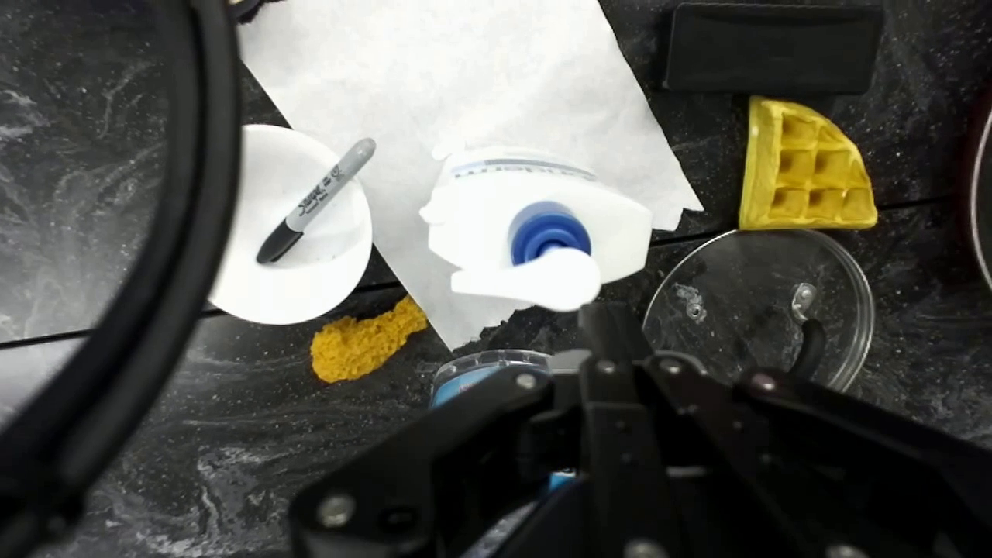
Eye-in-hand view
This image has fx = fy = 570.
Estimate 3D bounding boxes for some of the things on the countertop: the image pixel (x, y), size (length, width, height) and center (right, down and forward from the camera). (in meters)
- yellow toy waffle: [802, 170], [0.081, 0.078, 0.037], [0.197, -0.075, 0.363] m

